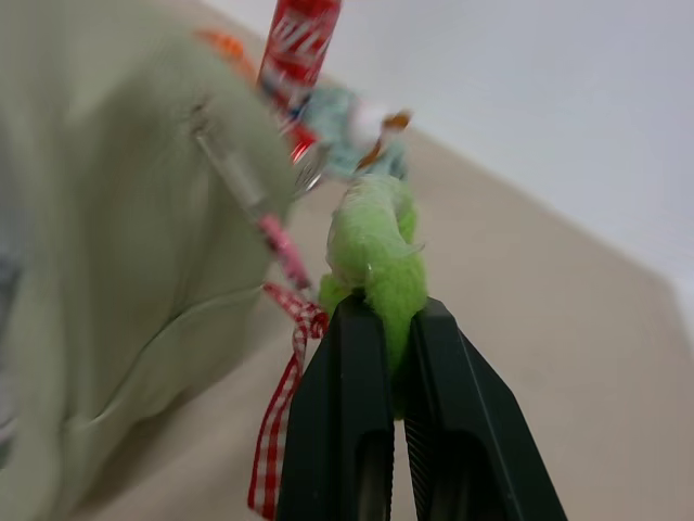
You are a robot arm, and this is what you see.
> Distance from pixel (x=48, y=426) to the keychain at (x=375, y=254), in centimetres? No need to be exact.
About 11 centimetres.
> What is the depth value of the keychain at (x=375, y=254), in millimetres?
About 83 millimetres.
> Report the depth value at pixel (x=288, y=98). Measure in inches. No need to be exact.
About 16 inches.
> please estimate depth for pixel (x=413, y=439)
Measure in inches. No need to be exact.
About 3 inches.
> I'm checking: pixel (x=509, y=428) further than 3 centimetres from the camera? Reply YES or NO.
YES.
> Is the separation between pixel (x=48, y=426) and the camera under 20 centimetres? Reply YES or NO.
YES.
